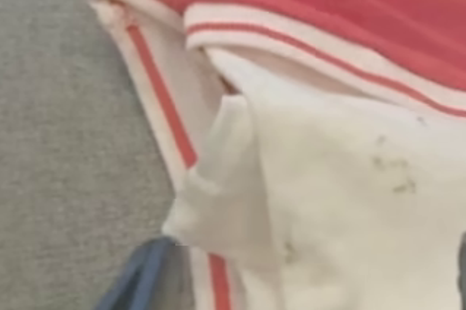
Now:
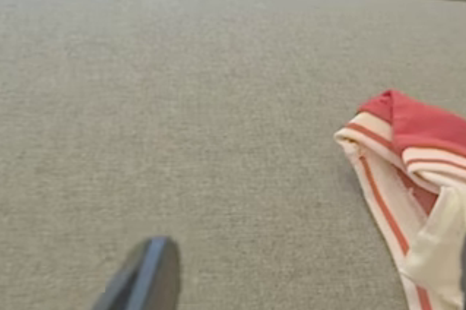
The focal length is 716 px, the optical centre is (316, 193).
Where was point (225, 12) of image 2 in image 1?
out of view
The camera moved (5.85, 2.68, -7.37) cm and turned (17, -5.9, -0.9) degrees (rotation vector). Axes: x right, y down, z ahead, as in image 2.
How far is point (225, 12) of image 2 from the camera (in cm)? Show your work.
Same point in image 1: out of view, so can't triangulate
Estimated depth: about 40.8 cm
